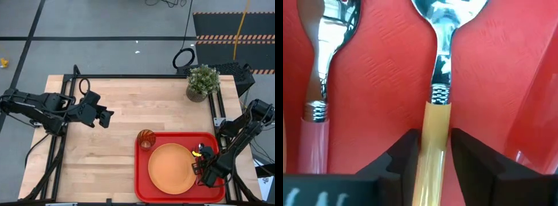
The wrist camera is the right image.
Left or right: where is the pink-red-handled fork located at column 317, row 137 relative to the jaws?
left
Compute the left/right, up/down and forward/back components of the move to the orange-handled spoon located at column 440, row 68, in the hand frame. Measure in centimeters. Round it.
0 to the right, 4 up and 0 back
